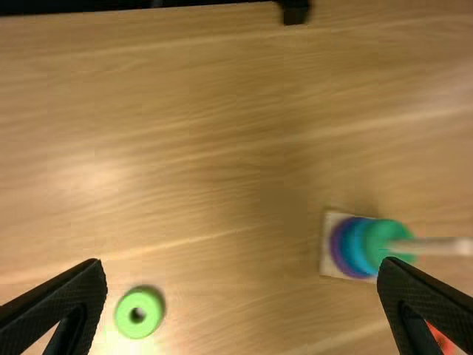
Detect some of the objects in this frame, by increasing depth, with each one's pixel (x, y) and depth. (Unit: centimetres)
green ring: [378, 235], 30.8 cm
ring stacking toy: [358, 245], 32.2 cm
green ring: [152, 304], 32.6 cm

